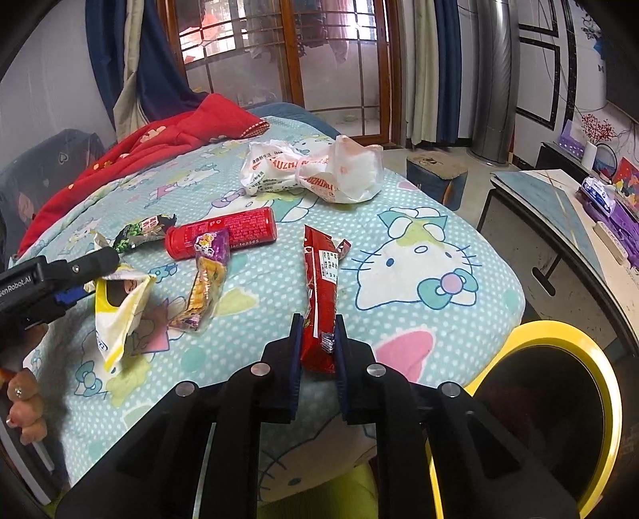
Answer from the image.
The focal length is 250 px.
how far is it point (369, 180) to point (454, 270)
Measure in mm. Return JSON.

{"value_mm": 105}

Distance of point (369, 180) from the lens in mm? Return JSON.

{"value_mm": 203}

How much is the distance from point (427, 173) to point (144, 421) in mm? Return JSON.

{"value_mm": 1227}

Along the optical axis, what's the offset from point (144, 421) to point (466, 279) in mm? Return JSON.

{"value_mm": 103}

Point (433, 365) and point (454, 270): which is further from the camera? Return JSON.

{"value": "point (454, 270)"}

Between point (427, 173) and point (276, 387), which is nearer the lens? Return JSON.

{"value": "point (276, 387)"}

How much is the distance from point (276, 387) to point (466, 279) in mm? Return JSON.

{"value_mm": 143}

